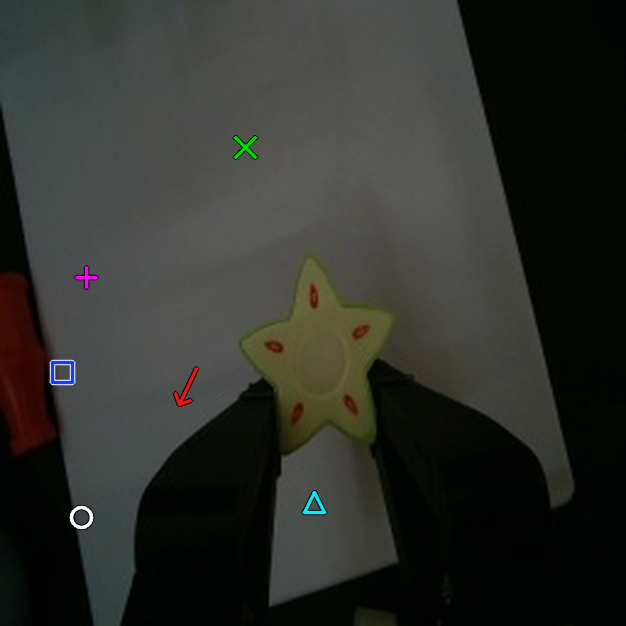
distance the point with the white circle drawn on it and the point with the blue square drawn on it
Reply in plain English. From the point with the white circle drawn on it to the point with the blue square drawn on it it is 6.6 centimetres.
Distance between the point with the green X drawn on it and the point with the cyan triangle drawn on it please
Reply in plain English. Between the point with the green X drawn on it and the point with the cyan triangle drawn on it, the distance is 15.6 centimetres.
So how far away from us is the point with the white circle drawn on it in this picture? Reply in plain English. In camera coordinates, the point with the white circle drawn on it has a depth of 22.7 centimetres.
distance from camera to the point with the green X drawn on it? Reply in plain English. The camera sees the point with the green X drawn on it at a depth of 22.2 centimetres.
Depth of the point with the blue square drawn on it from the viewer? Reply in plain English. The image puts the point with the blue square drawn on it at a depth of 22.9 centimetres.
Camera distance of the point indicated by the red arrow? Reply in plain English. In camera coordinates, the point indicated by the red arrow has a depth of 22.4 centimetres.
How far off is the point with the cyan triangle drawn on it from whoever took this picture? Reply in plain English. From the viewpoint of this photo, the point with the cyan triangle drawn on it is 21.3 centimetres away.
